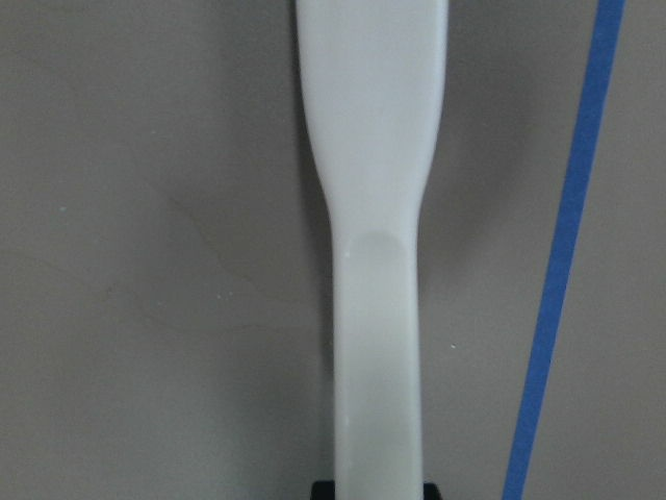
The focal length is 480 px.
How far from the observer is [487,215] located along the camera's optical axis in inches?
7.77

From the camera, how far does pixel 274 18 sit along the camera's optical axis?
0.174m

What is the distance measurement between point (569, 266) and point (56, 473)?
0.252 metres

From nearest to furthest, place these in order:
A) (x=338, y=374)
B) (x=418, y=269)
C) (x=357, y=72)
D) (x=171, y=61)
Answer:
1. (x=357, y=72)
2. (x=338, y=374)
3. (x=171, y=61)
4. (x=418, y=269)

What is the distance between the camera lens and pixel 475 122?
0.187 metres

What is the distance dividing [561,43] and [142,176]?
168 mm

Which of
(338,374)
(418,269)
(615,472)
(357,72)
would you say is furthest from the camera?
(615,472)

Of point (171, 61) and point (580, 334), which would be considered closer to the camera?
point (171, 61)

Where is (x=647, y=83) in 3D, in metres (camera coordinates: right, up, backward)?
(0.121, 0.063, -0.185)

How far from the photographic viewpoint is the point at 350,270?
0.137 metres

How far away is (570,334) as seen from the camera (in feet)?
0.701

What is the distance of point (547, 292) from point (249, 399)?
0.140 m

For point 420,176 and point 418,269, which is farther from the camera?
point 418,269

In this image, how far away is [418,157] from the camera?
0.426 ft

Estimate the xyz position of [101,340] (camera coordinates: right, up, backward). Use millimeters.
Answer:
(-101, -40, -208)

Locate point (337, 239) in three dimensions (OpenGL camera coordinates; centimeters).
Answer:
(0.1, 0.3, -13.8)

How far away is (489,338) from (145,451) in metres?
0.166

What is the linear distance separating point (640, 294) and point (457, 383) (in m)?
0.088

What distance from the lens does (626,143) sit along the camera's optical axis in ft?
0.626

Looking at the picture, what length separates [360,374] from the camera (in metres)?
0.140

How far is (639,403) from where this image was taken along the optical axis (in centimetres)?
22.4

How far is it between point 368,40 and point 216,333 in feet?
0.456
